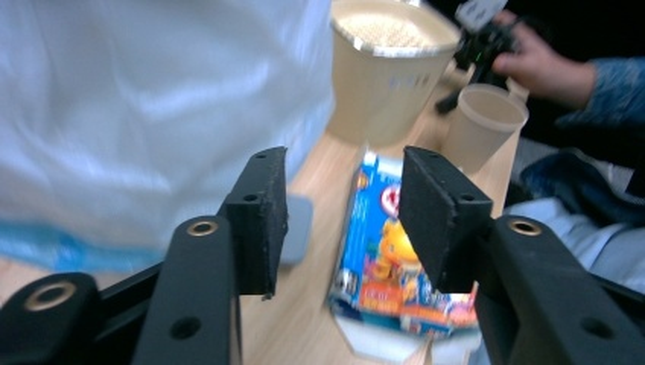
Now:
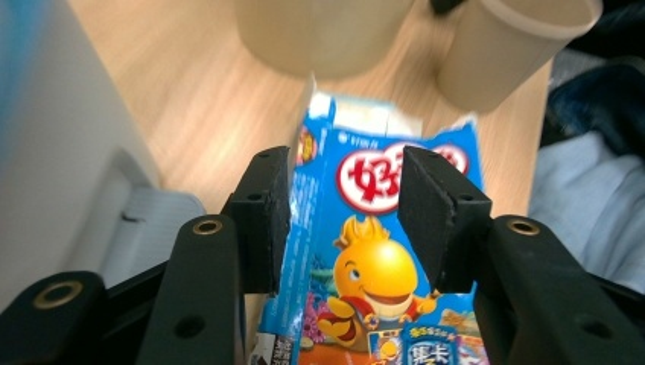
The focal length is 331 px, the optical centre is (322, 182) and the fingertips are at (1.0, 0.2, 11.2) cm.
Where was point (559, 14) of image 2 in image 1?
[505, 116]
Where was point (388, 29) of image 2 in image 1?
[410, 119]
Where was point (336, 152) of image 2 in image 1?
[379, 185]
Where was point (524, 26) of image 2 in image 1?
[484, 123]
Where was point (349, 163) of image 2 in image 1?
[387, 192]
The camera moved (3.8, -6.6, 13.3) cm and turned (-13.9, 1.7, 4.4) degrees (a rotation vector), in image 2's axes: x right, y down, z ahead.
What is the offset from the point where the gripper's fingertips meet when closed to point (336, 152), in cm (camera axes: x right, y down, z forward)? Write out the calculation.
Same point in image 1: (379, 185)
Lens distortion: small
Corrected for the turn = (379, 185) rotated by (13.9, -1.7, -4.4) degrees = (367, 99)
Shift in y = 99 - 152 = -53 px
Pixels from centre = 99 - 182 = -83 px
Depth = (focal length × move down - pixels from centre × move ahead) / shift = (331 × (-6.6) - (-83) × 13.3) / (-53) = (-2184.6 - (-1103.9)) / (-53) = -1080.7 / (-53) = 20.4 cm
Right of the camera = (x - centre x) × depth / focal length = (336 - 322) × 20.4 / 331 = 0.9 cm
Down from the camera = (y - centre y) × depth / focal length = (152 - 182) × 20.4 / 331 = -1.8 cm
Offset = (right, down, depth) - fingertips = (0.9, -1.8, 20.4) - (1.0, 0.2, 11.2) = (-0.1, -2.0, 9.2) cm
Between the fingers? no
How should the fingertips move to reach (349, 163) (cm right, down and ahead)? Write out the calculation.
Same point in image 1: (387, 192)
Lens distortion: small
Corrected for the turn = (387, 192) rotated by (13.9, -1.7, -4.4) degrees = (376, 106)
Shift in y = 106 - 163 = -57 px
Pixels from centre = 106 - 182 = -76 px
Depth = (focal length × move down - pixels from centre × move ahead) / shift = (331 × (-6.6) - (-76) × 13.3) / (-57) = (-2184.6 - (-1010.8)) / (-57) = -1173.8 / (-57) = 20.6 cm
Right of the camera = (x - centre x) × depth / focal length = (349 - 322) × 20.6 / 331 = 1.7 cm
Down from the camera = (y - centre y) × depth / focal length = (163 - 182) × 20.6 / 331 = -1.2 cm
Offset = (right, down, depth) - fingertips = (1.7, -1.2, 20.6) - (1.0, 0.2, 11.2) = (0.7, -1.4, 9.4) cm
Between the fingers? no
